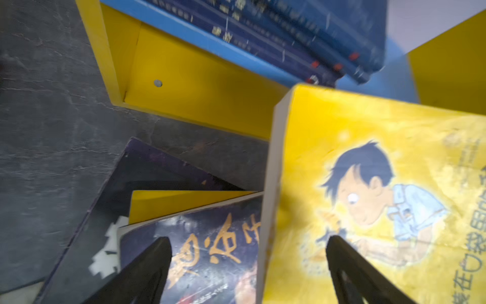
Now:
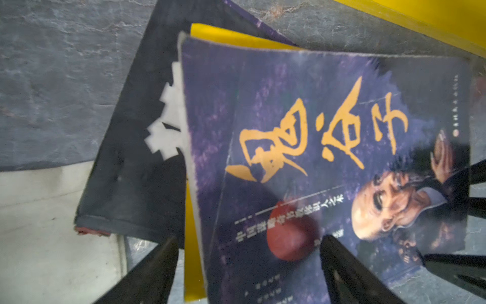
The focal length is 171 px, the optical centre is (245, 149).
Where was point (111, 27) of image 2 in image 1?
[70, 171]
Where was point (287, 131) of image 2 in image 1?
[185, 253]
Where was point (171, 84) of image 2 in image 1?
[114, 223]
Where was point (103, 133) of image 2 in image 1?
[48, 256]
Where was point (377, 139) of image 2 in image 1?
[248, 242]
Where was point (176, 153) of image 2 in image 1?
[113, 271]
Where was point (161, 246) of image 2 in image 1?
on the gripper
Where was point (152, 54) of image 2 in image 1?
[103, 207]
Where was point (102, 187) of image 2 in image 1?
out of view
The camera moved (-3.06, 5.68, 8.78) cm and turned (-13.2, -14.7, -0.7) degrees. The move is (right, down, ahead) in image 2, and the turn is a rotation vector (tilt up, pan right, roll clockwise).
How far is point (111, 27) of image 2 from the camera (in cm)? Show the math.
Match in image 1: (70, 171)
Lens distortion: small, but non-square pixels can throw off triangulation
Depth by eye ≈ 12.4 cm
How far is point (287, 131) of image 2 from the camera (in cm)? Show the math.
Match in image 1: (185, 253)
Lens distortion: small, but non-square pixels can throw off triangulation
Depth by eye ≈ 8.3 cm
